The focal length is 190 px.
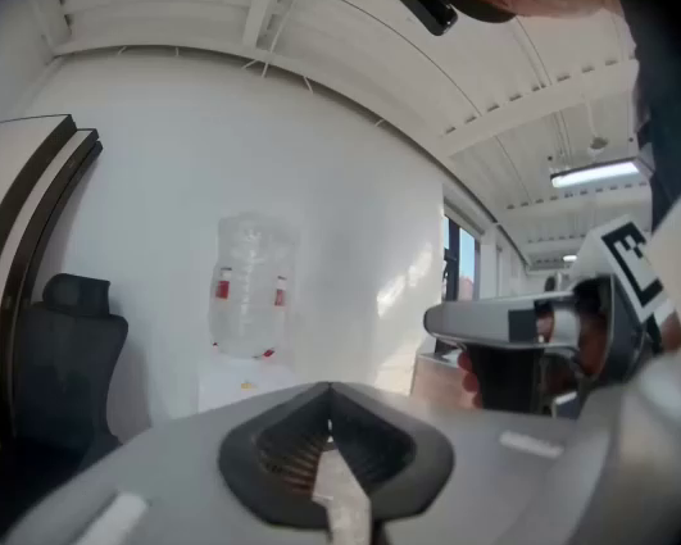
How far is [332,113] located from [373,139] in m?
0.392

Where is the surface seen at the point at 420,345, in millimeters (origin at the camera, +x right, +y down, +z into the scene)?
(692, 617, 1554)

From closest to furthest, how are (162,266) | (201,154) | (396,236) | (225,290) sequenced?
(225,290) → (162,266) → (201,154) → (396,236)

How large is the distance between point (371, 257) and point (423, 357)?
3.082 feet

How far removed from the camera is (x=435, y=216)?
1810mm

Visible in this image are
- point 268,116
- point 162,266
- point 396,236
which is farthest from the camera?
point 396,236

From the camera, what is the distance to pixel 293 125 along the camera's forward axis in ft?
3.561

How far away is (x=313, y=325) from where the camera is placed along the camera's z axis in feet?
3.424

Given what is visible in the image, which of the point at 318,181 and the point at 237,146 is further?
the point at 318,181

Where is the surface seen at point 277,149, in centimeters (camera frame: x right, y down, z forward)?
(-35.7, -74.3, 101.9)

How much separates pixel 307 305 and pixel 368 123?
1.571 m

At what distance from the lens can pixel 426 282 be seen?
1.638 meters

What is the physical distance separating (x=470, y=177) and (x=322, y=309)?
236.0 cm

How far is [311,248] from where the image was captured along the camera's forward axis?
107.8cm

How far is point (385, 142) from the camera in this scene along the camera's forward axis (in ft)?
5.004

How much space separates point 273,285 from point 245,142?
36.08 inches

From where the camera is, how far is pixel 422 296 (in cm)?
159.5

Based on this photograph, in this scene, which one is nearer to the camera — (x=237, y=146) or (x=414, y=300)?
(x=237, y=146)

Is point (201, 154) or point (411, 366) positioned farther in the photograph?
point (411, 366)

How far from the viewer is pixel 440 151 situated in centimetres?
173.3

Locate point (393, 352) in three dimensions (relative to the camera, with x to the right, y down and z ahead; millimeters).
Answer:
(404, 592, 1376)

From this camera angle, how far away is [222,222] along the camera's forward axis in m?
0.533

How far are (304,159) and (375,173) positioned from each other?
57.3 centimetres
